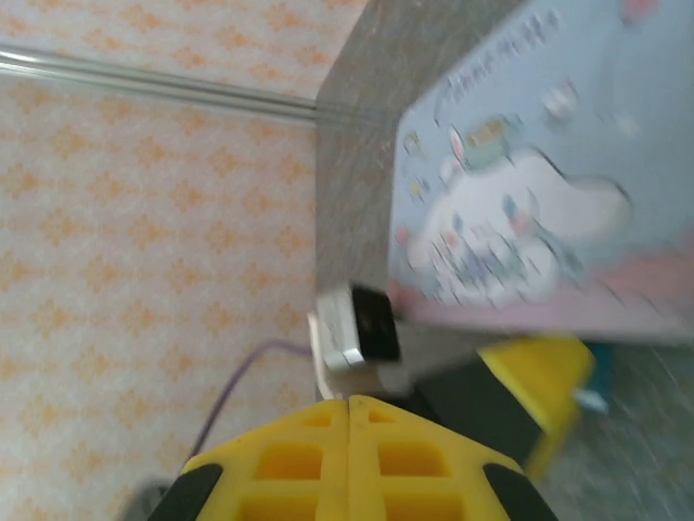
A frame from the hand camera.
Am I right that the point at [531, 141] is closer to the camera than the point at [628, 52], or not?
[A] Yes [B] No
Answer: [B] No
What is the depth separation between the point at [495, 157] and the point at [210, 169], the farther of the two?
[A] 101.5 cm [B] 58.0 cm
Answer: [B] 58.0 cm
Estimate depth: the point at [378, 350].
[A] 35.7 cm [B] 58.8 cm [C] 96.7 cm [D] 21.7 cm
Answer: [D] 21.7 cm
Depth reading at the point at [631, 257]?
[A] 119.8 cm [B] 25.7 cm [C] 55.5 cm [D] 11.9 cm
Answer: [D] 11.9 cm
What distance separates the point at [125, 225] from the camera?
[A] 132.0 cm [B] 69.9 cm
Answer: [B] 69.9 cm
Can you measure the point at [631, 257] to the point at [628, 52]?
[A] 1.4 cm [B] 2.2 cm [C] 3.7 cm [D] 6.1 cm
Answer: [D] 6.1 cm
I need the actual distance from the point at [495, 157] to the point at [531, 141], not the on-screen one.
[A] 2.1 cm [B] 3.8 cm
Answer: [A] 2.1 cm
